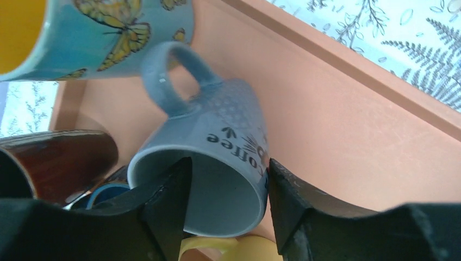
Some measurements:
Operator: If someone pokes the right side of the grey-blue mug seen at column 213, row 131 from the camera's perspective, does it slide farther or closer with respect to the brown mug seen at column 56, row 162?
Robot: Closer.
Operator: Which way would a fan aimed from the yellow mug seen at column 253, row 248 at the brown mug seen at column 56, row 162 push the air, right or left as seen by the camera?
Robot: Left.
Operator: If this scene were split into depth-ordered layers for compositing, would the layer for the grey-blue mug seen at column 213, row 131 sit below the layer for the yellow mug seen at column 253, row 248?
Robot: No.
